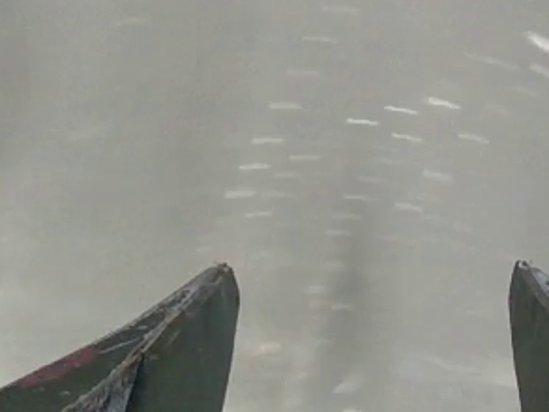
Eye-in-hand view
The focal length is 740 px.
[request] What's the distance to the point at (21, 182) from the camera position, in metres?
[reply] 0.305
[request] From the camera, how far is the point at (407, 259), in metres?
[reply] 0.282
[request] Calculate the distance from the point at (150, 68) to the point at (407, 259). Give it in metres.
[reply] 0.128
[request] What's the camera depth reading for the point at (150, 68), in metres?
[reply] 0.304
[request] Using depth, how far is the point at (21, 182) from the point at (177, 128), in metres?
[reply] 0.064
